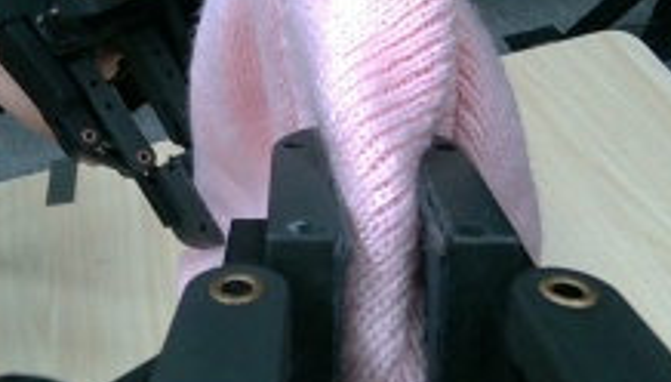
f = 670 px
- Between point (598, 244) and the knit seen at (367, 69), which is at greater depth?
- point (598, 244)
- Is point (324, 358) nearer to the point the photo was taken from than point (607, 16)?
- yes
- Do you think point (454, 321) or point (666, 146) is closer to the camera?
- point (454, 321)
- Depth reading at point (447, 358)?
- ~8.3 cm
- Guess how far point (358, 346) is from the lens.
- ~8.9 cm
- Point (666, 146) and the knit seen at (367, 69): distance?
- ~49.2 cm
